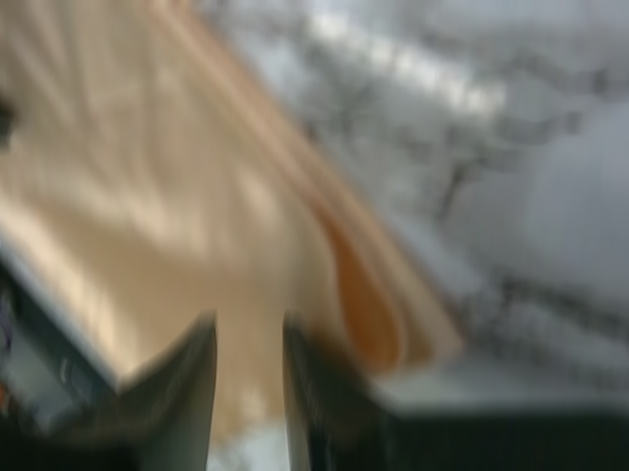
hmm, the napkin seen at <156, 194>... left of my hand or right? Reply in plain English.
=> It's left for the napkin seen at <156, 194>.
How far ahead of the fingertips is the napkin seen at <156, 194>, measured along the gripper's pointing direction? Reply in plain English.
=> That'd be 7.2 centimetres.
